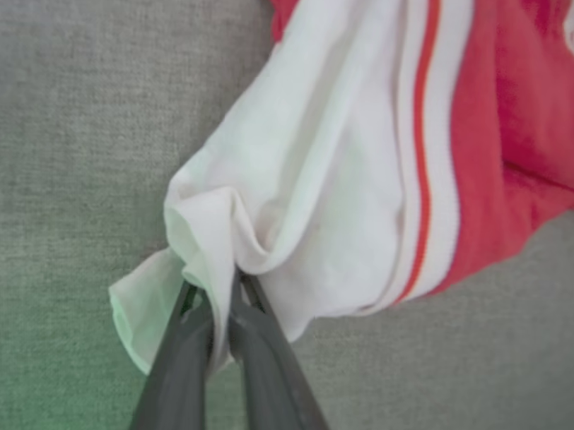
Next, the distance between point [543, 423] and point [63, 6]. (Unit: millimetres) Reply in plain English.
The vector from point [543, 423] to point [63, 6] has a length of 250 millimeters.
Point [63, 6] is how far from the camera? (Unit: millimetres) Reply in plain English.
Point [63, 6] has a depth from the camera of 99 millimeters.
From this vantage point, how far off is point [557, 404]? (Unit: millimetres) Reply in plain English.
The distance between the lens and point [557, 404] is 168 millimeters.
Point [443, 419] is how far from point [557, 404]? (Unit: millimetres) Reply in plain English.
Taking depth into account, point [557, 404] and point [443, 419] are 60 millimeters apart.
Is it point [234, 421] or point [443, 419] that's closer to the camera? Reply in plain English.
Of point [234, 421] and point [443, 419], the shallower in depth is point [234, 421].
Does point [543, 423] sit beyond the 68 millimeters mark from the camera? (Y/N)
Y
